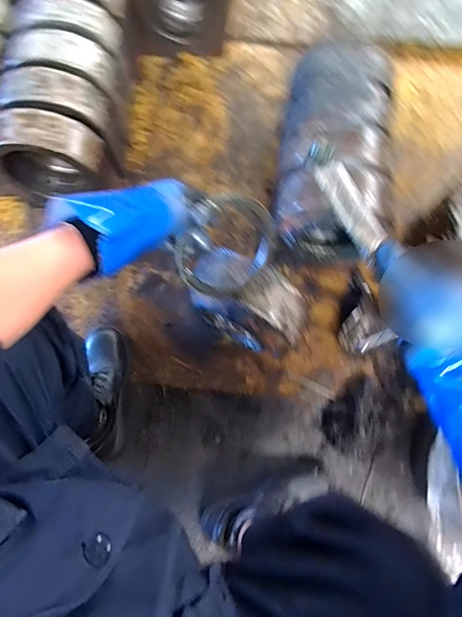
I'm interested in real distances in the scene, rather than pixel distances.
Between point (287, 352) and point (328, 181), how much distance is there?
18.73 inches

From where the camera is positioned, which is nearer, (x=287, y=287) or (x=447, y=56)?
(x=287, y=287)

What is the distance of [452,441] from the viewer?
1.009 ft

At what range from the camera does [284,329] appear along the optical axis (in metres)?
0.623

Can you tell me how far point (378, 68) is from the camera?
73.1 cm

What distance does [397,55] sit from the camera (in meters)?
0.989

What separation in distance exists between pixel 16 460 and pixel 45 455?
2.9 cm

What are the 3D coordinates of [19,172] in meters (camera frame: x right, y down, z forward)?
(-0.461, -0.297, 0.793)

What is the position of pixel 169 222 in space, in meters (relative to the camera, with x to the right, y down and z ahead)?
(-0.073, -0.102, 0.430)

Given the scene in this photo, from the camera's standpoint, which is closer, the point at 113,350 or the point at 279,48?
the point at 113,350

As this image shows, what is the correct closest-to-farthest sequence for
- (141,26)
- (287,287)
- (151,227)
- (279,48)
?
1. (151,227)
2. (287,287)
3. (141,26)
4. (279,48)

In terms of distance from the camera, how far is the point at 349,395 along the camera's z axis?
78.5 cm

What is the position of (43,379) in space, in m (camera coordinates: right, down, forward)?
(-0.219, 0.083, 0.424)

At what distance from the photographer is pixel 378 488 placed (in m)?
0.769

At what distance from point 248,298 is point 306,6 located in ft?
3.165

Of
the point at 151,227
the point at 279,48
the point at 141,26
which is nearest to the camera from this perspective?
the point at 151,227

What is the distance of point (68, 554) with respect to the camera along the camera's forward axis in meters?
0.257

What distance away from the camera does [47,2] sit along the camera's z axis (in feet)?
2.521

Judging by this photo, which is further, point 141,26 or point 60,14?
point 141,26

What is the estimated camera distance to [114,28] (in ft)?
2.671

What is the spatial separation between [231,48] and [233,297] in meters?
0.822

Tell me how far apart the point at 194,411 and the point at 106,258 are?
508 mm

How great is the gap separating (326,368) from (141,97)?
881 mm
